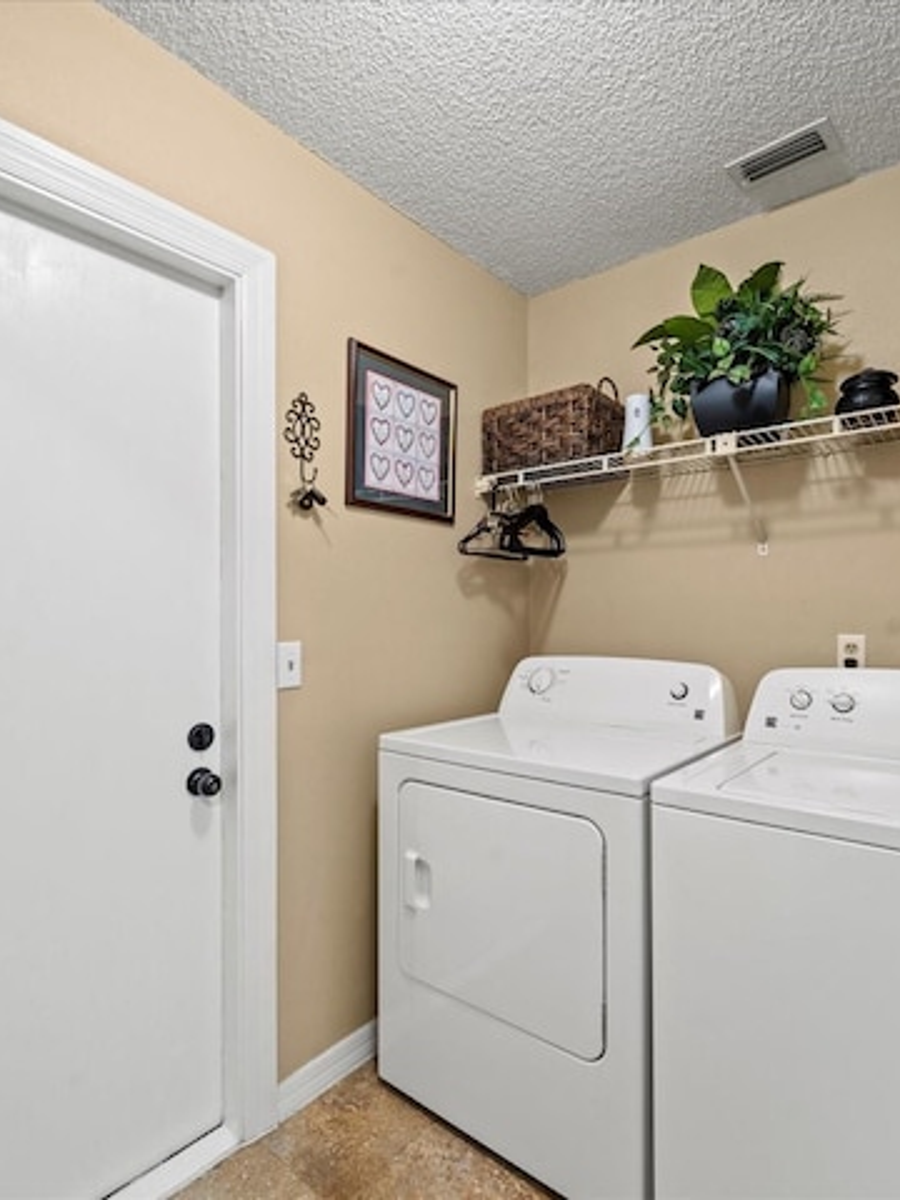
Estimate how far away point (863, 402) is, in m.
1.627
